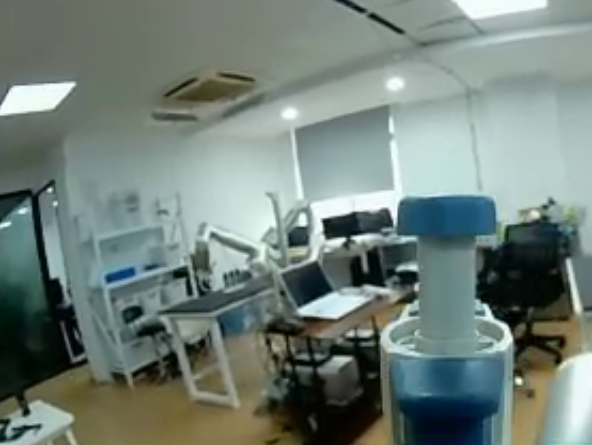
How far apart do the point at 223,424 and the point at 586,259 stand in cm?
264.0

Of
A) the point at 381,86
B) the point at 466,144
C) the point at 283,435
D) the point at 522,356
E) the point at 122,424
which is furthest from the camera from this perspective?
the point at 466,144

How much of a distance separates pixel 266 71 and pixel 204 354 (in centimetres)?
284.5

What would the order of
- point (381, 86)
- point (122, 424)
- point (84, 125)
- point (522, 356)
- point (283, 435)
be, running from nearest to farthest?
point (283, 435) < point (522, 356) < point (122, 424) < point (84, 125) < point (381, 86)

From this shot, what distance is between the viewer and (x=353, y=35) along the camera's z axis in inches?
134.78

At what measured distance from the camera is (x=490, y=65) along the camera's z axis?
13.641ft

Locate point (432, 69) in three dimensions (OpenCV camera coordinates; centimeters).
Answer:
(126.1, -156.3, 423.3)

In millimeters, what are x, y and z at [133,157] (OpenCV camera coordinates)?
(-1880, -770, 4912)

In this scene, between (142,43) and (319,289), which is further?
(142,43)

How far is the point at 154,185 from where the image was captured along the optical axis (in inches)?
200.62

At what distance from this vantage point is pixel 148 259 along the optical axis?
4.913 m

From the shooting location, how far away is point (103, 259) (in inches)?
177.31

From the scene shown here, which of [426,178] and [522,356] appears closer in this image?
[522,356]

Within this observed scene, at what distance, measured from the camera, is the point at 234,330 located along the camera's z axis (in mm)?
5287

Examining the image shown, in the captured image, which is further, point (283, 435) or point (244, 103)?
point (244, 103)

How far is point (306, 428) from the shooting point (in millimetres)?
2474

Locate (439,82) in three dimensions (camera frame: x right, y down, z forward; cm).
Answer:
(151.3, -162.5, 480.9)

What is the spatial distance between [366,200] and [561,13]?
12.378 feet

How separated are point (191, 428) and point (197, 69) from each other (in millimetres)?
2742

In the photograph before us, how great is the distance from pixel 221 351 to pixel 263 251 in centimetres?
81.3

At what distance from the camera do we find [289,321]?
7.300 ft

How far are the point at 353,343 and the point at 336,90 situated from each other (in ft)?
9.561

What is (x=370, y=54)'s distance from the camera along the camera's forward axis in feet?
12.955
